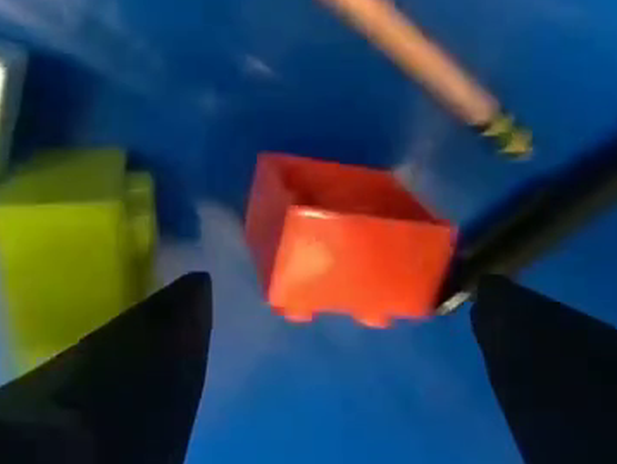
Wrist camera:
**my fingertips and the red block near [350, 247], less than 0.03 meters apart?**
yes

